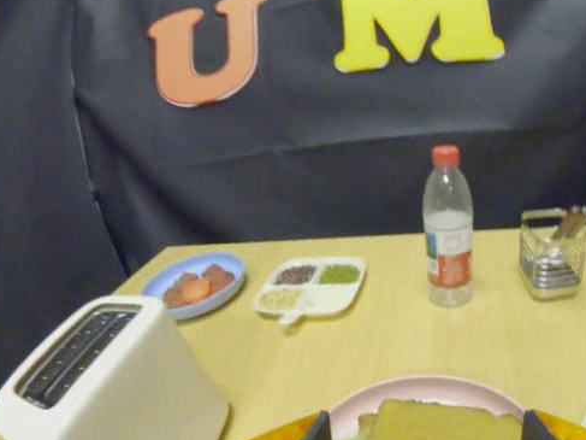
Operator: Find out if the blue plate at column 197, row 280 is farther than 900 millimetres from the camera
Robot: no
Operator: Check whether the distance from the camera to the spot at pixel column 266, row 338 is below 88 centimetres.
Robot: yes
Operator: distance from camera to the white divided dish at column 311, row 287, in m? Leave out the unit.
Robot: 0.574
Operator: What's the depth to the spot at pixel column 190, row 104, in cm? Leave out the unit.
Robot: 87.8
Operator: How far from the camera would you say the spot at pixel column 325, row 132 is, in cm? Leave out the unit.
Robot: 82.3
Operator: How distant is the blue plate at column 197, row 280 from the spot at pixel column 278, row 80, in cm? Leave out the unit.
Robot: 49.6
